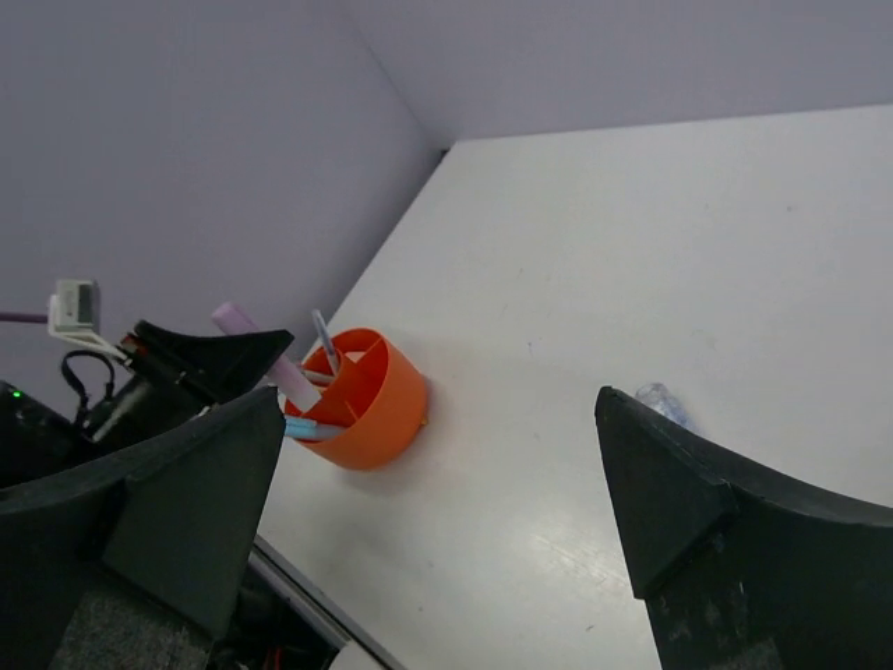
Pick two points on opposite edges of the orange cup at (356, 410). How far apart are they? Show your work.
Actual size ≈ 13.5 cm
Edges: (324, 456), (399, 352)
Size in the image = √((399 - 324)² + (456 - 352)²) = 128 px
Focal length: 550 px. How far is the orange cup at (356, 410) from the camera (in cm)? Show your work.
Distance from the camera = focal length × actual size / size in the image = 550 × 13.5 / 128 = 58.0 cm
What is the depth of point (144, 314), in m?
0.709
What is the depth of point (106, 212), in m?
0.663
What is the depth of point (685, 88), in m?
0.650
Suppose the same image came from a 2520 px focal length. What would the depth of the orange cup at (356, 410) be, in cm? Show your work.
Distance from the camera = focal length × actual size / size in the image = 2520 × 13.5 / 128 = 265.8 cm
